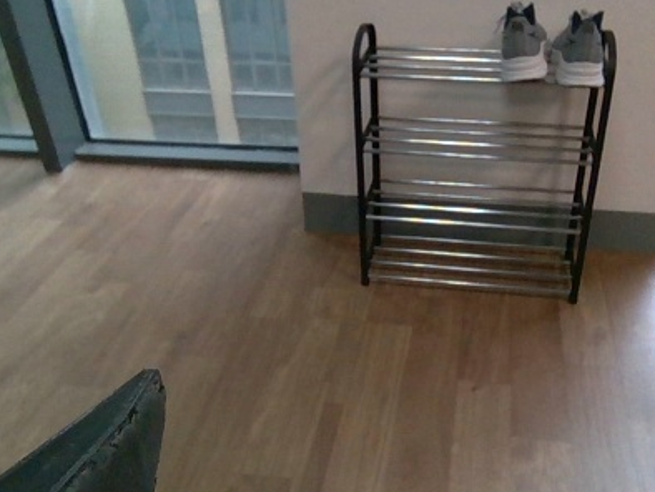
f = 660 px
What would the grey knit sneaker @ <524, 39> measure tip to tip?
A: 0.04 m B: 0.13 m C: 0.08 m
B
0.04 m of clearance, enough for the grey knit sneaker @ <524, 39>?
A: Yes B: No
B
